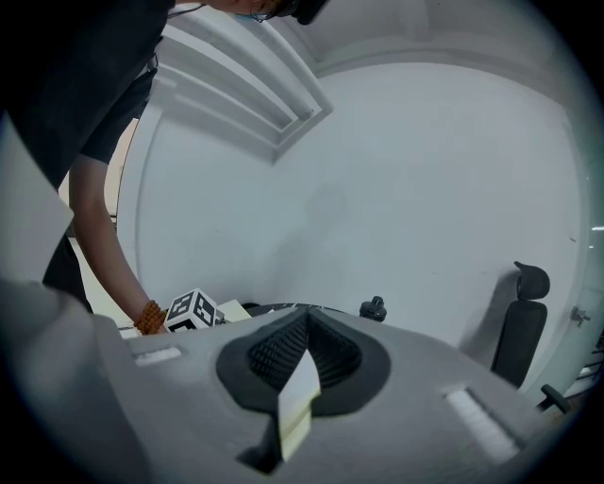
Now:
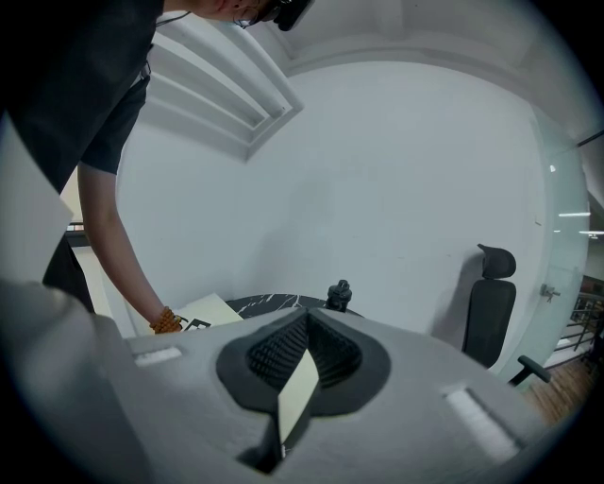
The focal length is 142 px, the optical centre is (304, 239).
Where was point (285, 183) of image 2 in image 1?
[313, 187]
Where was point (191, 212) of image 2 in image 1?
[215, 212]
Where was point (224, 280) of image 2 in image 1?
[243, 282]
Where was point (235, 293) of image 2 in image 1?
[254, 298]
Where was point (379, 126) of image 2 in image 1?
[414, 130]
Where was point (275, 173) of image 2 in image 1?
[303, 176]
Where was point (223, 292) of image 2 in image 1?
[241, 297]
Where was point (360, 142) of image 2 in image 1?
[394, 146]
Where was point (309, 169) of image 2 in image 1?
[339, 173]
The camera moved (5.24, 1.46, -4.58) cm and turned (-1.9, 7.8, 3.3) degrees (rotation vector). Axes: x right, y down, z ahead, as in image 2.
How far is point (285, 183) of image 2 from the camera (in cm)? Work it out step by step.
Match in image 1: (313, 187)
Lens distortion: small
Corrected for the turn = (313, 187) rotated by (1.9, -7.8, -3.3) degrees = (290, 182)
Shift in x = 290 − 285 = 5 px, too small to triangulate
Estimated depth ≈ 100.6 cm
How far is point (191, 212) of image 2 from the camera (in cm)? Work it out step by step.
Match in image 1: (215, 212)
Lens distortion: too large to triangulate
Estimated depth ≈ 88.1 cm
